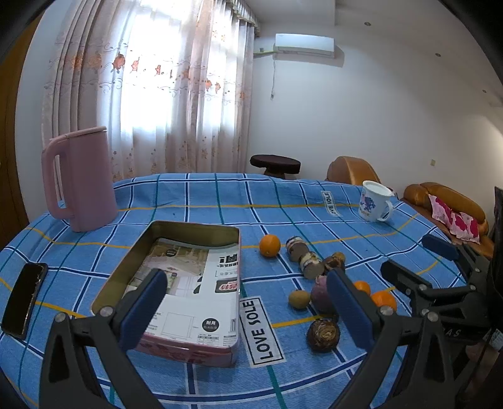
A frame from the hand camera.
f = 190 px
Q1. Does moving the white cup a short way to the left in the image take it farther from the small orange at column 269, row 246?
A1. no

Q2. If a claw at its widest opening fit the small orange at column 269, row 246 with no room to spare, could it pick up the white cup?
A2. no

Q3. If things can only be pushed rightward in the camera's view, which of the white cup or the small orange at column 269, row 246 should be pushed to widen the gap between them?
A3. the white cup

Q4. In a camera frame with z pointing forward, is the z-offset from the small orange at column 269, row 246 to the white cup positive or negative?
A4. positive

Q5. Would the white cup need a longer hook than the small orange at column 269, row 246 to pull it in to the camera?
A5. yes

